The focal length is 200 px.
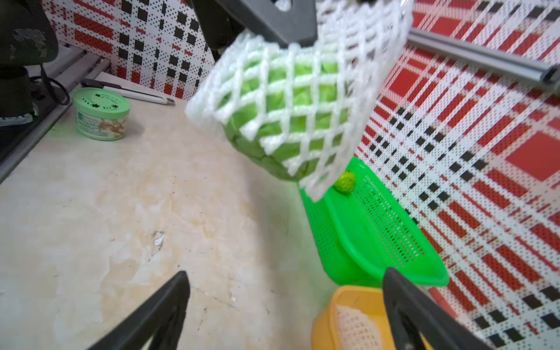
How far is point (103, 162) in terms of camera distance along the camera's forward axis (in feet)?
0.975

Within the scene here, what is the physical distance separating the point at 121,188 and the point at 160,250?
11.0 centimetres

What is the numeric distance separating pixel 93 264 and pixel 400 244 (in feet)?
1.748

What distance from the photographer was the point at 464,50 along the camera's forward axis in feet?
1.603

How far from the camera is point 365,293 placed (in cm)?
27.8

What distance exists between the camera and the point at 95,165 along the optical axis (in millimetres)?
287

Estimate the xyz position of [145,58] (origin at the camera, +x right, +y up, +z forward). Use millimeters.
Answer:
(-368, 285, 528)

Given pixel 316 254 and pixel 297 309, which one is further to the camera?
pixel 316 254

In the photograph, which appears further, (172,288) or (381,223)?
(381,223)

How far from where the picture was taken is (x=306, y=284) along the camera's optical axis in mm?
319

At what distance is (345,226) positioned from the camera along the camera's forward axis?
0.486 metres

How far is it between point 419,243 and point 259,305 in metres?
0.364

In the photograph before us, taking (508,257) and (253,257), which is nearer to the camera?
(253,257)

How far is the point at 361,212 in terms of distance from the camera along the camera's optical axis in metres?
0.559

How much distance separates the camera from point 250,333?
232 millimetres

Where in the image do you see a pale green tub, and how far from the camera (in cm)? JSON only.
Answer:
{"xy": [101, 113], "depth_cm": 29.7}

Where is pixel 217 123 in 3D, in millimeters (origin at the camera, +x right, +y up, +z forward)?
(-22, 16, 67)

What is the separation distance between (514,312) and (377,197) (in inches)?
12.66
